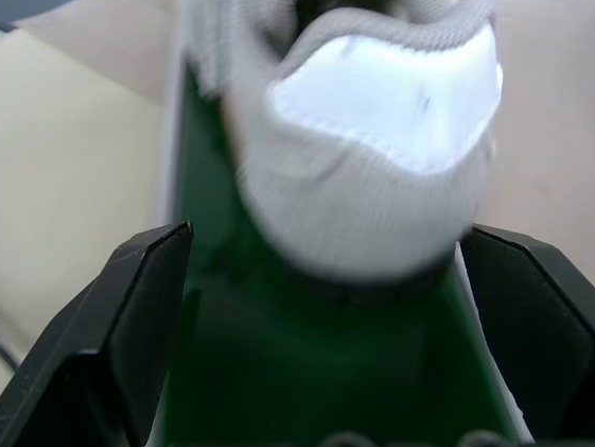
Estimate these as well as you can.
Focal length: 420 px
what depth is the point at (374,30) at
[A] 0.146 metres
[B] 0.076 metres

B

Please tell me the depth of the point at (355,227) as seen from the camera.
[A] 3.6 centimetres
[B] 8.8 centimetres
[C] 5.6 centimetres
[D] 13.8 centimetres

B

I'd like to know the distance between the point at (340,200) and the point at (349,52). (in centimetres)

2.8 centimetres

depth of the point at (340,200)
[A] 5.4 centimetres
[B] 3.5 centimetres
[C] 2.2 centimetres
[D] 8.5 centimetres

D

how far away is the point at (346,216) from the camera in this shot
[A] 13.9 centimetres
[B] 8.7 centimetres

B

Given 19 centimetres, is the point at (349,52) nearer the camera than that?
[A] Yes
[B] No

A

